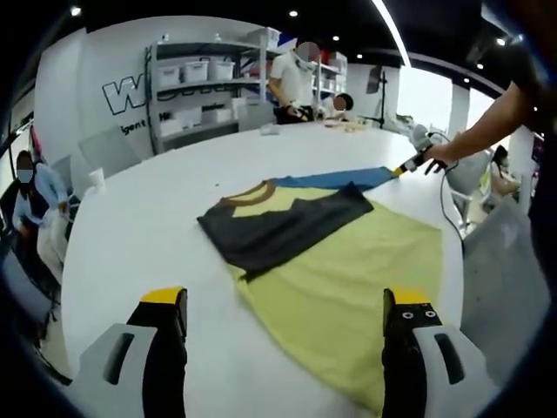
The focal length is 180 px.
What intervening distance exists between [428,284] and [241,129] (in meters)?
2.211

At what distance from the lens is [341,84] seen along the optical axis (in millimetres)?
3871

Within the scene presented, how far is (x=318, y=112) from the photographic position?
1.566m

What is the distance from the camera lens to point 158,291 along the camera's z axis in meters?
0.087

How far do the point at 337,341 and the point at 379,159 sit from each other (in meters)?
0.727

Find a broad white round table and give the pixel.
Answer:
(156, 218)

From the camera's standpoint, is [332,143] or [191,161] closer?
[191,161]

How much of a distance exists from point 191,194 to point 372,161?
0.646 metres

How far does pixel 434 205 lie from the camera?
39.1 centimetres

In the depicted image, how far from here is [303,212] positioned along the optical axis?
342mm

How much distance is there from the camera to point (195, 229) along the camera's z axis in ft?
1.026

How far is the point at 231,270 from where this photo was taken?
22.8cm

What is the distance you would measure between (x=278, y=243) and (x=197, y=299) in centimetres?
14.5

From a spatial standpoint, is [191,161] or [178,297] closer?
[178,297]

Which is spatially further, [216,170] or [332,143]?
[332,143]

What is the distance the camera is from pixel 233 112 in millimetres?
2174

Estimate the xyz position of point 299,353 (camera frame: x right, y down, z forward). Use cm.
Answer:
(1.9, 15.1, 14.7)

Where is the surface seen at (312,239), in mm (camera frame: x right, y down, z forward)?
(50, 51, 290)
